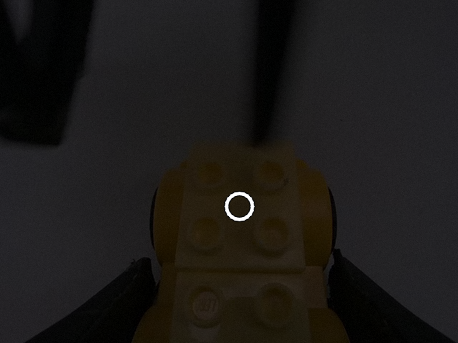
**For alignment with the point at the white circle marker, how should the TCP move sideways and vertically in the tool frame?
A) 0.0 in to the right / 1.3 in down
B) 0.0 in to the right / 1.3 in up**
B) 0.0 in to the right / 1.3 in up

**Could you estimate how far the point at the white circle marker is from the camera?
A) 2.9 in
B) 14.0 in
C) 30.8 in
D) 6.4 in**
A) 2.9 in

